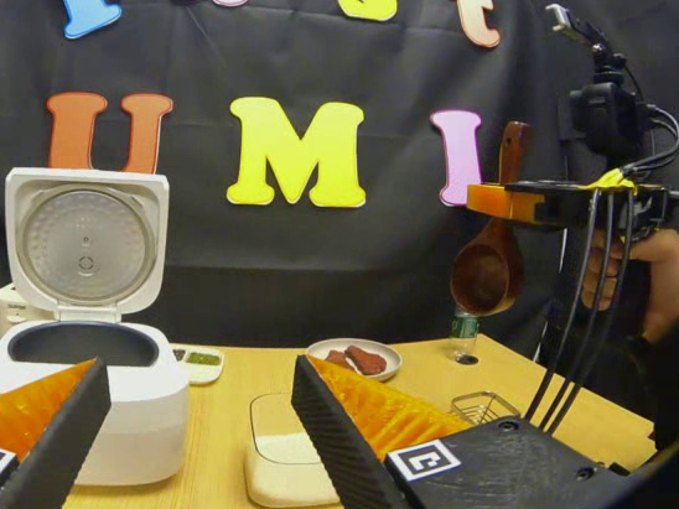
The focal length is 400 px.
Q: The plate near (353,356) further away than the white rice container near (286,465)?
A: Yes.
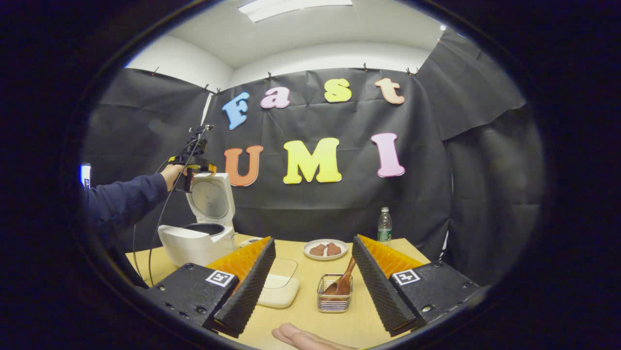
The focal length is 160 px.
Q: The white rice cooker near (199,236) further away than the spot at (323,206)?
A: No.
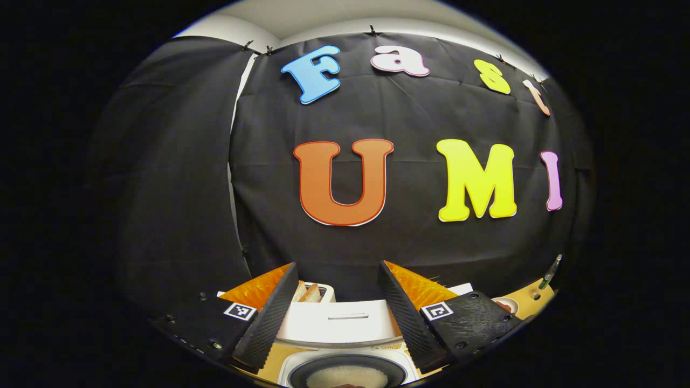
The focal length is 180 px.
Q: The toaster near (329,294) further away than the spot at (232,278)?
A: No.
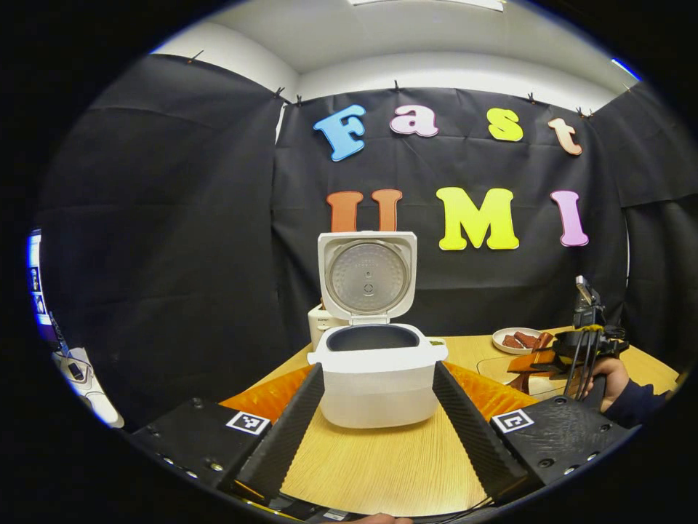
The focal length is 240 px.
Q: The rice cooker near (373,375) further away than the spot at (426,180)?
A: No.
